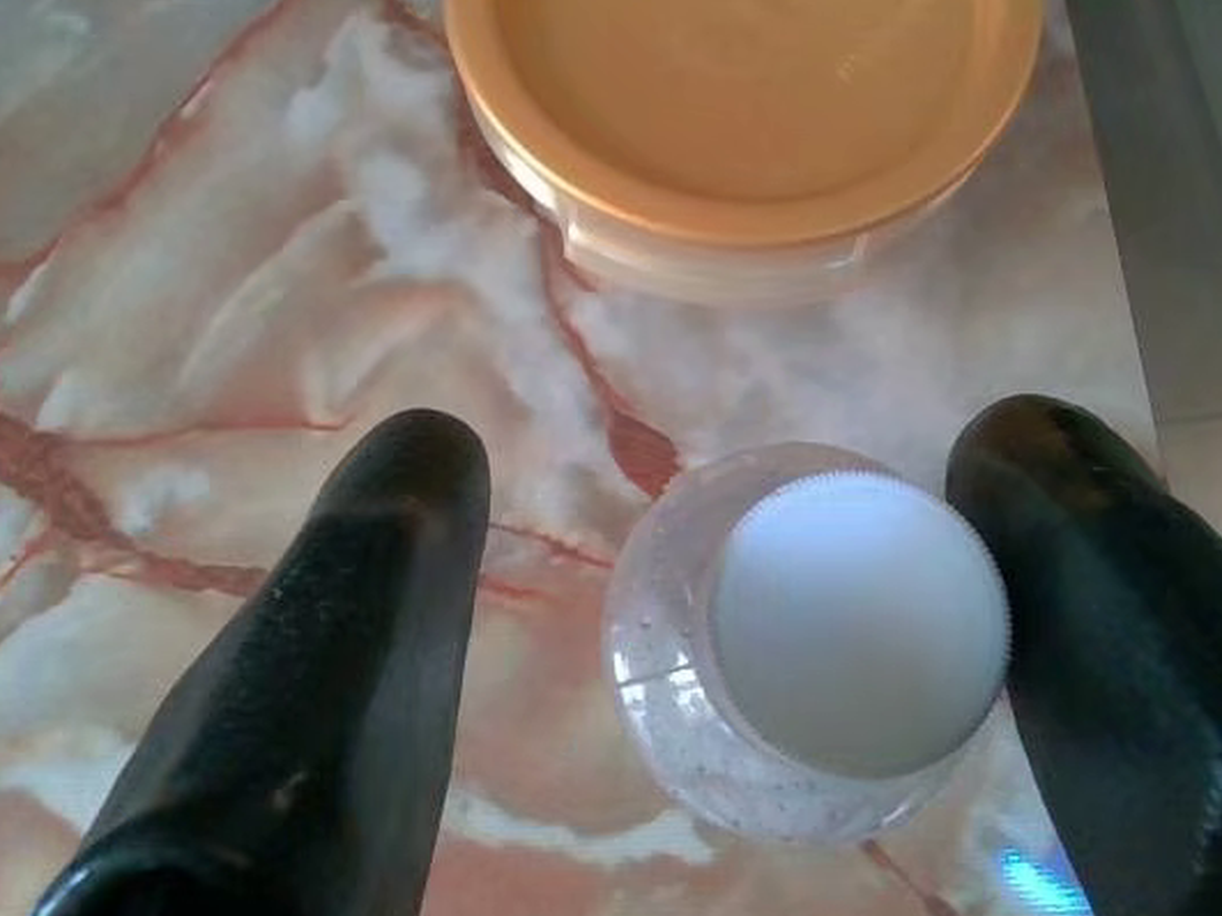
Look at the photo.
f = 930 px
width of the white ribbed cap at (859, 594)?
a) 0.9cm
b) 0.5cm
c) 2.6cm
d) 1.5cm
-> c
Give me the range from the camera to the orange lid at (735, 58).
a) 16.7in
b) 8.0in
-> b
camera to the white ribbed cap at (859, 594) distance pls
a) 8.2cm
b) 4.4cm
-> a
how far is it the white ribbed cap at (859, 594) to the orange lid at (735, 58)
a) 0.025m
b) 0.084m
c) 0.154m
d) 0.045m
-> c
